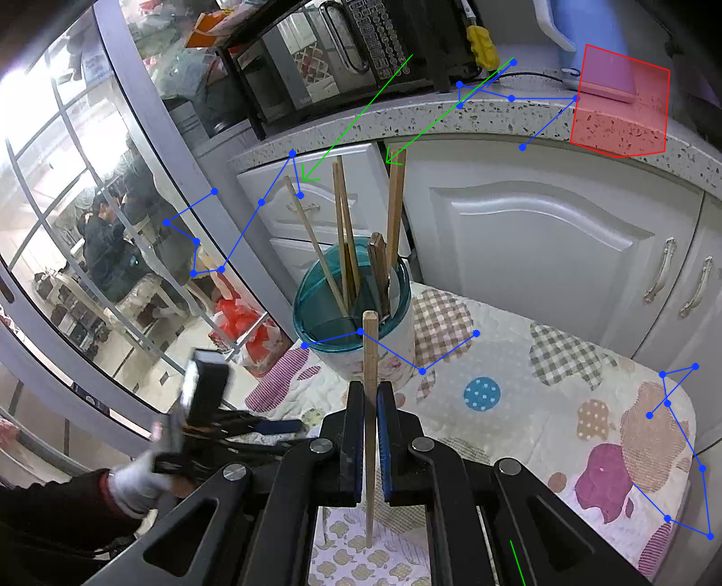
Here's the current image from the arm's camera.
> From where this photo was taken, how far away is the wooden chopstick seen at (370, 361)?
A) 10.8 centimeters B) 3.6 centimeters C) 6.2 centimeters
A
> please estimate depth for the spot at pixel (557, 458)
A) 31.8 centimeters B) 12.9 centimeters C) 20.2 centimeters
C
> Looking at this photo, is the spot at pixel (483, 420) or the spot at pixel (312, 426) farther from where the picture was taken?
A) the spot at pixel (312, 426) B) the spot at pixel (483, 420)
A
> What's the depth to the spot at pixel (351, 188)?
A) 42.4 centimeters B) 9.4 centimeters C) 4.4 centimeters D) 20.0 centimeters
A
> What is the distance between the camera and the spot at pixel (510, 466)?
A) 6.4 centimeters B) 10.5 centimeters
A
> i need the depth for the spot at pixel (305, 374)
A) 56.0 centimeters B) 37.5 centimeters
B
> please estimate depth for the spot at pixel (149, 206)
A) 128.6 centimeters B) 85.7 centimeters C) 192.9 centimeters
B
